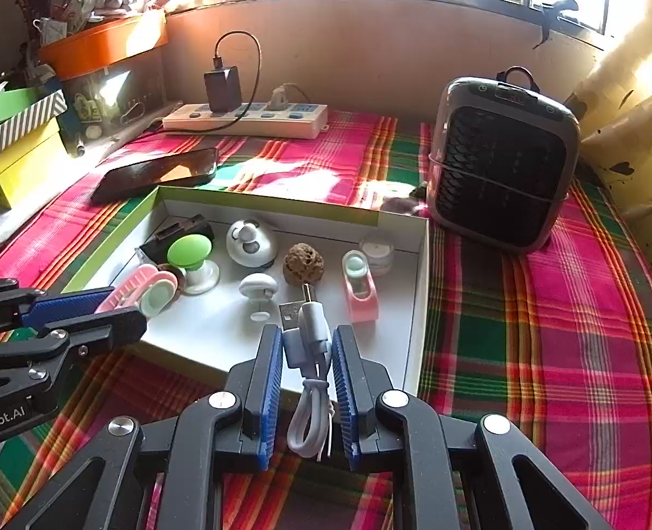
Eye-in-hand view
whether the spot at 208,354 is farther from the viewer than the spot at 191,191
No.
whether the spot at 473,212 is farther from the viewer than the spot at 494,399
Yes.
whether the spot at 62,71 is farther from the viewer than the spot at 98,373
Yes.
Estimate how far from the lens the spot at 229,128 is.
432mm.
